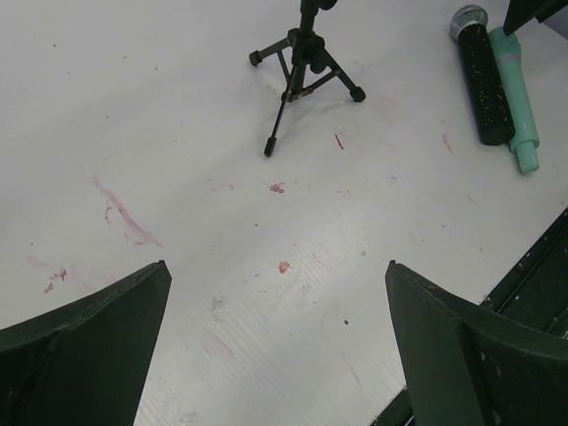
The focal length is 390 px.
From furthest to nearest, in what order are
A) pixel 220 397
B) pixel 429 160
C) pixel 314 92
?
pixel 314 92, pixel 429 160, pixel 220 397

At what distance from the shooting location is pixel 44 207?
1.290 feet

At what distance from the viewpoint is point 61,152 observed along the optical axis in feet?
1.396

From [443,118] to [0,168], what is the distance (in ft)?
1.722

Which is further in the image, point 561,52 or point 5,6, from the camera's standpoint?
point 561,52

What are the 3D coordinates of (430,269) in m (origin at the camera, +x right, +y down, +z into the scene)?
(0.156, 0.060, 0.402)

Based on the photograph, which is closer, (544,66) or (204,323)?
(204,323)

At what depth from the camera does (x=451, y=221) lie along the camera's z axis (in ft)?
1.417

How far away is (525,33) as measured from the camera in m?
0.614

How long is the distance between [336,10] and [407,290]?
0.577 meters

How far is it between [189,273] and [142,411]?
0.410 feet

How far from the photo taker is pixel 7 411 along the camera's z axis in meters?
0.066

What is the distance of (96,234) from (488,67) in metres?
0.527

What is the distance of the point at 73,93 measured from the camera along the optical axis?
466 mm

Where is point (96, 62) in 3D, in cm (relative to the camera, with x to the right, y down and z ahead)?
(-23.6, -19.0, 49.3)

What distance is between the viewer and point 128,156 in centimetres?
43.1

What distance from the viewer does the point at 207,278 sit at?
1.227 ft

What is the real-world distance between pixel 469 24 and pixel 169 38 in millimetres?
422

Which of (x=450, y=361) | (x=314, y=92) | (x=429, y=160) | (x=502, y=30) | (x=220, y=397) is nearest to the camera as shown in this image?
(x=450, y=361)

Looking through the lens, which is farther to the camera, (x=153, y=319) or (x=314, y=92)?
(x=314, y=92)

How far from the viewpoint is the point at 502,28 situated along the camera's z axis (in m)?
0.545

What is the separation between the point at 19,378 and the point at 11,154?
1.431 ft

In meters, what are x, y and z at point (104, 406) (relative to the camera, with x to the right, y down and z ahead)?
(-0.047, 0.051, 0.099)
